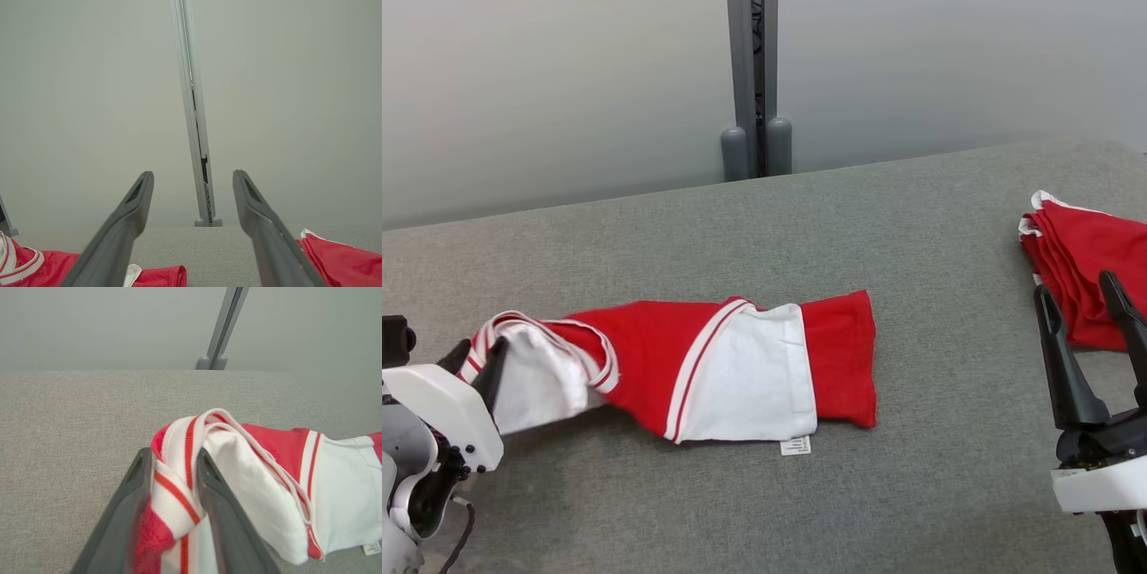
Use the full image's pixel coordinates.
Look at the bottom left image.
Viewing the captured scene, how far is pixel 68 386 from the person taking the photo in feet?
0.927

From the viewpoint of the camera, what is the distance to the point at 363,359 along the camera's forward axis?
0.874 metres

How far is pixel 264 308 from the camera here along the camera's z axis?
0.604 m

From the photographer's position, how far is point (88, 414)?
251mm

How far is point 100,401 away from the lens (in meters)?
0.270

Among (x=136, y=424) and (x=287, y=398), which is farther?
(x=287, y=398)

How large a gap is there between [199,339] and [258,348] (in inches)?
9.11

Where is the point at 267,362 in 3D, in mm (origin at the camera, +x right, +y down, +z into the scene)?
(292, -258, 769)

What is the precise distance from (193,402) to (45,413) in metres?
0.202

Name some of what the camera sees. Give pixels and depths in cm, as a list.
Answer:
- garment [321, 487]: 20.1 cm

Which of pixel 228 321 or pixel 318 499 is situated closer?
pixel 318 499

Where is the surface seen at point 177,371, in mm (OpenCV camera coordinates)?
(-26, -108, 366)

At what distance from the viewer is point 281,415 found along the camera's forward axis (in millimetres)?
323

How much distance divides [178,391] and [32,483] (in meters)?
0.227

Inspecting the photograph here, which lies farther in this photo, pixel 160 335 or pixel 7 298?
pixel 160 335

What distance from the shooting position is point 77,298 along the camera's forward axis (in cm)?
43.8

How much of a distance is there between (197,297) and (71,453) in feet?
1.668

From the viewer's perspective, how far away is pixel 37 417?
232 millimetres
